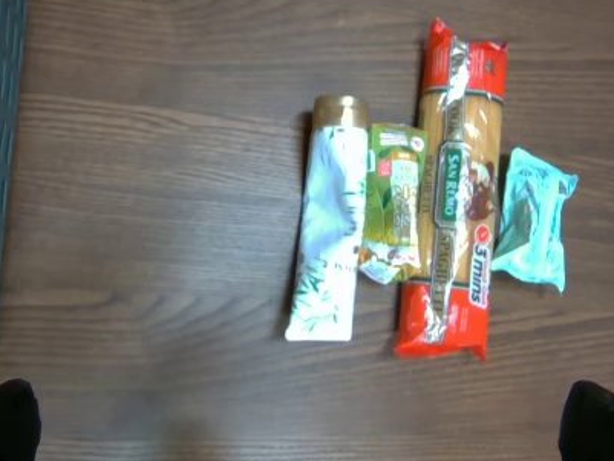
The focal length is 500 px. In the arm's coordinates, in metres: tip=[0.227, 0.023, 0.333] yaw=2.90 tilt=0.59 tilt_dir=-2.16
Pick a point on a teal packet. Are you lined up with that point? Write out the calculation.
Teal packet: pixel (529, 255)
Where the gripper would land: (199, 307)
Error right in the image ≈ 0.302 m
Error up in the image ≈ 0.050 m
Image right, in the arm's axes = (cos(yaw), sin(yaw)) = (cos(2.90), sin(2.90)) = (-0.971, 0.239)
Image up, in the arm's axes = (-sin(yaw), cos(yaw)) = (-0.239, -0.971)
Move = error right · image right + error up · image up = 0.302 · (-0.971, 0.239) + 0.050 · (-0.239, -0.971) = (-0.305, 0.024) m
Target = tip + move = (0.227, 0.023) + (-0.305, 0.024) = (-0.078, 0.047) m
Length of the move = √((-0.305)² + 0.024²) = 0.306 m
Lined up (within 0.02 m)? 0.306 ≥ 0.02, so no
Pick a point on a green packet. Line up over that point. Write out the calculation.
Green packet: pixel (389, 261)
Where the gripper would land: (199, 307)
Error right in the image ≈ 0.158 m
Error up in the image ≈ 0.042 m
Image right, in the arm's axes = (cos(yaw), sin(yaw)) = (cos(2.90), sin(2.90)) = (-0.971, 0.239)
Image up, in the arm's axes = (-sin(yaw), cos(yaw)) = (-0.239, -0.971)
Move = error right · image right + error up · image up = 0.158 · (-0.971, 0.239) + 0.042 · (-0.239, -0.971) = (-0.163, -0.003) m
Target = tip + move = (0.227, 0.023) + (-0.163, -0.003) = (0.064, 0.020) m
Length of the move = √((-0.163)² + (-0.003)²) = 0.163 m
Lined up before the move (within 0.02 m)? 0.163 ≥ 0.02, so no
